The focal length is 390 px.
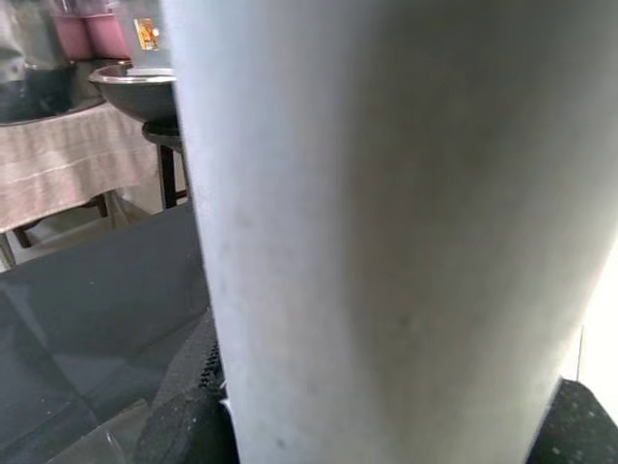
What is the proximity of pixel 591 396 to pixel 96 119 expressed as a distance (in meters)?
0.963

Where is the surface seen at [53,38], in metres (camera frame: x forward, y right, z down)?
(0.857, -0.559, -0.417)

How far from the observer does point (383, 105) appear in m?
0.040

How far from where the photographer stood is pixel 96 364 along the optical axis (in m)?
0.252

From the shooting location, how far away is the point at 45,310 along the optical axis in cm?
30.2

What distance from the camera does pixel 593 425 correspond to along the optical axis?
62 millimetres

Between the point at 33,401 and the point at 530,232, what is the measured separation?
289 millimetres

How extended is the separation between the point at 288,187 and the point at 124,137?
97.1 centimetres

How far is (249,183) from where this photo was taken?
4.7cm

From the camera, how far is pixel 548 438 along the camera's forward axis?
62 mm

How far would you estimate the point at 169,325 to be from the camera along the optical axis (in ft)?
0.899

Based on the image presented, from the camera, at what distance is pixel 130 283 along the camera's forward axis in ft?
1.050

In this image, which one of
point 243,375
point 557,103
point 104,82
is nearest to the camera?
point 557,103

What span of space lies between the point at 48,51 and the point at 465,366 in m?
1.070

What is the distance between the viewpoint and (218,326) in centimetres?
6.2

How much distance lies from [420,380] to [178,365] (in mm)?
44

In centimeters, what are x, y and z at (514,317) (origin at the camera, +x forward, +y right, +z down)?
(5.1, 2.7, 1.2)

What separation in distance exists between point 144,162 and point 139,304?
0.743 metres

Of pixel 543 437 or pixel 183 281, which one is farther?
pixel 183 281

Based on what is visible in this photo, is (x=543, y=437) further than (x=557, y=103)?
Yes

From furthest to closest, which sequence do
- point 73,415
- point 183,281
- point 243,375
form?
point 183,281 → point 73,415 → point 243,375

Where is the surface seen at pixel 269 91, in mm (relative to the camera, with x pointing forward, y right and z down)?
(42, -4, -15)

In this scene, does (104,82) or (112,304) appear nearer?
(112,304)
